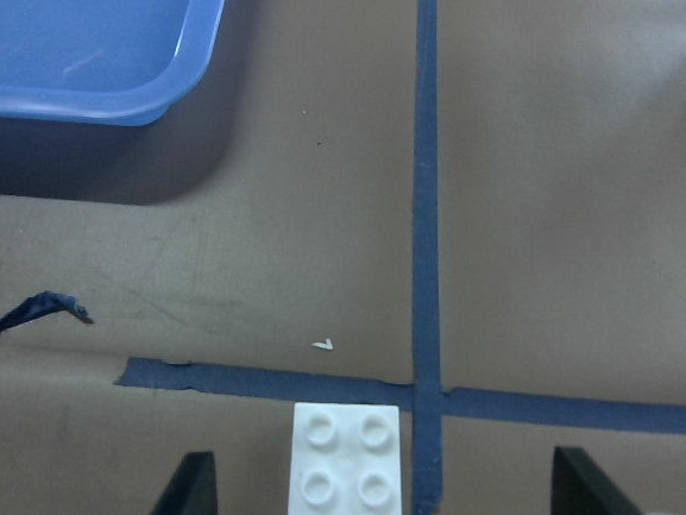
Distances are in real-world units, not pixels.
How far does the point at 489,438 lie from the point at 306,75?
0.174 m

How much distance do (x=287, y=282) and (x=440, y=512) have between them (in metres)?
0.094

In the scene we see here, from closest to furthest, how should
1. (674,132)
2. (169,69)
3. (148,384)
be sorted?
(148,384)
(169,69)
(674,132)

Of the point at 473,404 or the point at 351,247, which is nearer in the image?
the point at 473,404

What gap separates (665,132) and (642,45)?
56 mm

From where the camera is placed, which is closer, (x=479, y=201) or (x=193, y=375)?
(x=193, y=375)

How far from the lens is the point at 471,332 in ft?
0.657

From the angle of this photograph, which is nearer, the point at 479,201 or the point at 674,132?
the point at 479,201

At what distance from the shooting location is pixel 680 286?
21.3 centimetres

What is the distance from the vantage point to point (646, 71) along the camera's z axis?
0.878 feet

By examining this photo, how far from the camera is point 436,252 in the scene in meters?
0.215

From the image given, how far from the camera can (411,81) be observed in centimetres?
25.8

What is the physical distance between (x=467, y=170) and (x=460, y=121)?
27mm

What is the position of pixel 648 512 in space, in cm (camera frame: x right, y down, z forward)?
(9.7, 8.1, 17.4)

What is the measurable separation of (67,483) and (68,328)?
0.052 m

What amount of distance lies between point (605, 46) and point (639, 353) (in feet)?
0.524

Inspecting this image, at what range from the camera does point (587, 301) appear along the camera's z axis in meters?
0.208

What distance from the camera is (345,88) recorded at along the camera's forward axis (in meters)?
0.253

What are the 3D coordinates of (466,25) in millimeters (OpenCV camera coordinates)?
(62, -116, 277)

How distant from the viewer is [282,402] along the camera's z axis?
7.31 inches

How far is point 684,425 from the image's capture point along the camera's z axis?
188 mm

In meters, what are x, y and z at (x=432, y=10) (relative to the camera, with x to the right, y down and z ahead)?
(0.045, -0.125, 0.282)

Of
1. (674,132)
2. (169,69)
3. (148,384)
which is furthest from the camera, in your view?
(674,132)
